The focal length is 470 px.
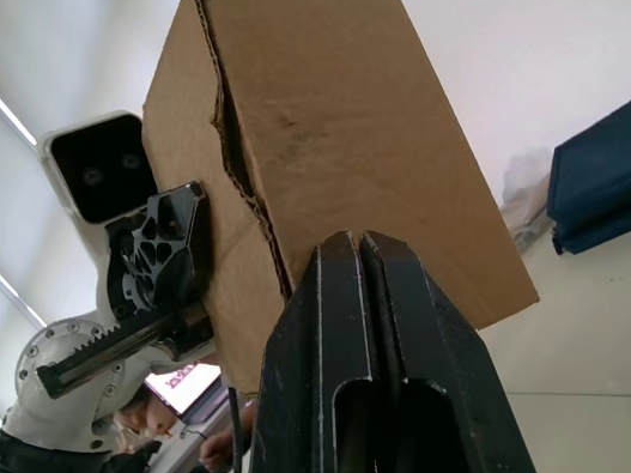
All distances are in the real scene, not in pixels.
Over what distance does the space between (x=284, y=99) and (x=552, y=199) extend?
17.18 inches

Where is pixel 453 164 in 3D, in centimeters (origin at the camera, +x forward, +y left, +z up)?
(13.5, -4.0, 2.1)

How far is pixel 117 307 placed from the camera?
0.696 ft

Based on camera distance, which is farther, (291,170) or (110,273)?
(110,273)

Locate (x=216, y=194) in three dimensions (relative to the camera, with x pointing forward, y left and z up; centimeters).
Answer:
(12.5, 2.6, 1.1)

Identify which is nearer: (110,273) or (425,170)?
(425,170)

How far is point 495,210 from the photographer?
13.7 centimetres

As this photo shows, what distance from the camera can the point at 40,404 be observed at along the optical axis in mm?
248

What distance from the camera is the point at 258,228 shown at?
0.108m

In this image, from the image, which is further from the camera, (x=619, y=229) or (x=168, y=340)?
(x=619, y=229)

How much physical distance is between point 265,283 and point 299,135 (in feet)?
0.119

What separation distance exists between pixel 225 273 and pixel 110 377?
15.7 centimetres

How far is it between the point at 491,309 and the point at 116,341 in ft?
0.400

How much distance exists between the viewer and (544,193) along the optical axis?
58.5 cm

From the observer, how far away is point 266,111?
112 millimetres

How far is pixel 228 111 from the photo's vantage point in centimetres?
11.2

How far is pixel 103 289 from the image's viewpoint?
8.63 inches

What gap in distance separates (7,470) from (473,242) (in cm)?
26.0

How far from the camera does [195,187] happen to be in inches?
5.21

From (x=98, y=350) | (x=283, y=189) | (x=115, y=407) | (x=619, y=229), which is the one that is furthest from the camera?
(x=619, y=229)

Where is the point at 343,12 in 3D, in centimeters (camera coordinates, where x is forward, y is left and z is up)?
(13.7, -0.8, 6.6)

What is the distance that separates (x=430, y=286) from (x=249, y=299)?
6.3cm

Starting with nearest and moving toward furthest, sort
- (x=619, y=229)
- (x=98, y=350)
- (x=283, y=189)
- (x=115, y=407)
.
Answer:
(x=283, y=189) → (x=98, y=350) → (x=115, y=407) → (x=619, y=229)
